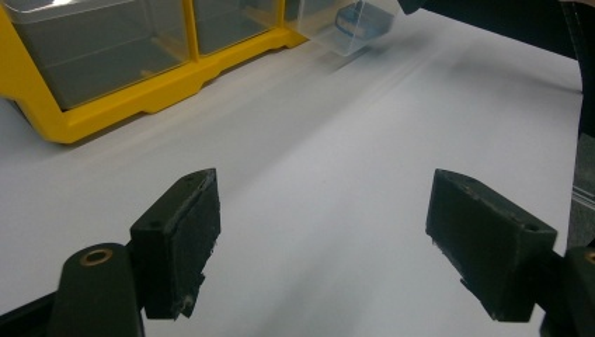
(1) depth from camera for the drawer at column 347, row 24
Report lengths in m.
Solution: Roughly 0.324 metres.
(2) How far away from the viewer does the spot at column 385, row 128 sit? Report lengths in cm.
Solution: That's 29.5 centimetres.
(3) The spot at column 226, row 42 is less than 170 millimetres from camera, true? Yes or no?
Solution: No
